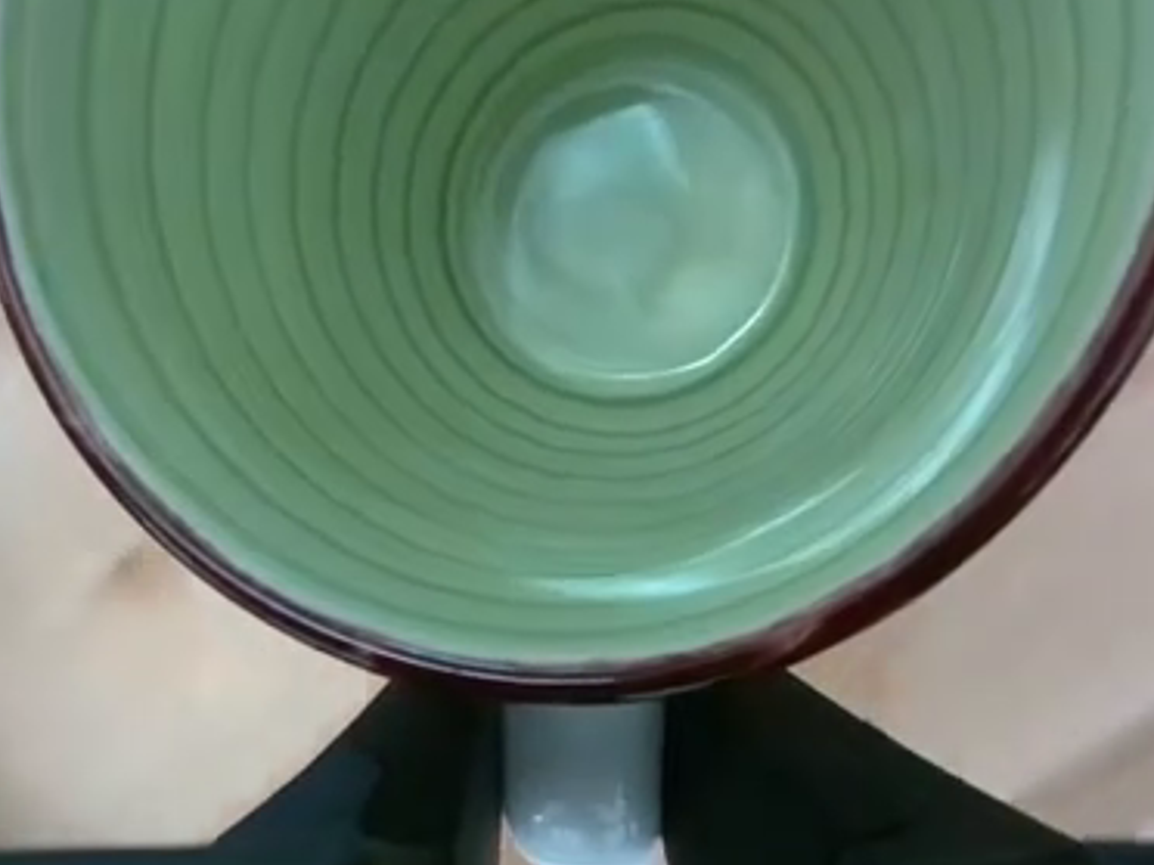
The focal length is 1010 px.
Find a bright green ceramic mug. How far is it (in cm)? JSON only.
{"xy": [594, 243], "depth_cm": 13.1}
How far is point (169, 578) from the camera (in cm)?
20.3
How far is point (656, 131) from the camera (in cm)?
12.8
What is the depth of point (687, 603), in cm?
7.3
